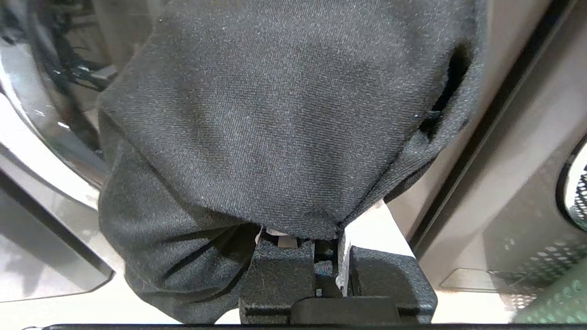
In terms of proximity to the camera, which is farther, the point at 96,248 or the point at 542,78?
the point at 96,248

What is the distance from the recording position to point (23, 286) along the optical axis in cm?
64.3

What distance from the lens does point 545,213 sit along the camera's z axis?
17.97 inches

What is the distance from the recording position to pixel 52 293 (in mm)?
680

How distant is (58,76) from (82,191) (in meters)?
0.17

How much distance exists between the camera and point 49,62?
0.28 m

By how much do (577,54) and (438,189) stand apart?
0.758 ft

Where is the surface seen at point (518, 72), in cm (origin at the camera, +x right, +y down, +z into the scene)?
(26.2, -10.8, 33.3)

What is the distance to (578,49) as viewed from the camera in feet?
0.97

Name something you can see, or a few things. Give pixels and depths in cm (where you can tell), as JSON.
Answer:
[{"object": "black woven garment", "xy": [284, 123]}, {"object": "green perforated basket", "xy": [555, 298], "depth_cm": 54.3}]

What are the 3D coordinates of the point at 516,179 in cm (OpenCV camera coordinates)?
(32.6, 2.0, 42.0)

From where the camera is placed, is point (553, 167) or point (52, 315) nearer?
point (553, 167)

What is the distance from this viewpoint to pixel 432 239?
604 millimetres

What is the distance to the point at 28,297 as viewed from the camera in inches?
27.05

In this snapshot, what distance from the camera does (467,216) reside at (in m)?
0.51

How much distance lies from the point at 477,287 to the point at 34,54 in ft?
2.89

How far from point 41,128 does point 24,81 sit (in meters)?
0.06

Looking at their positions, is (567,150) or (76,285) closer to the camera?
(567,150)
